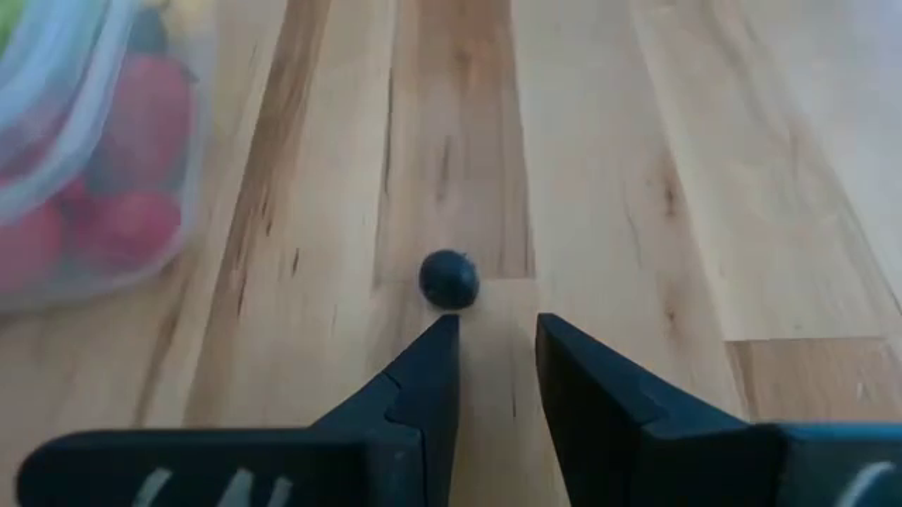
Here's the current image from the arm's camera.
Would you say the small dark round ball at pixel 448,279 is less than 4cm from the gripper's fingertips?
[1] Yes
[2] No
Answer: [1] Yes
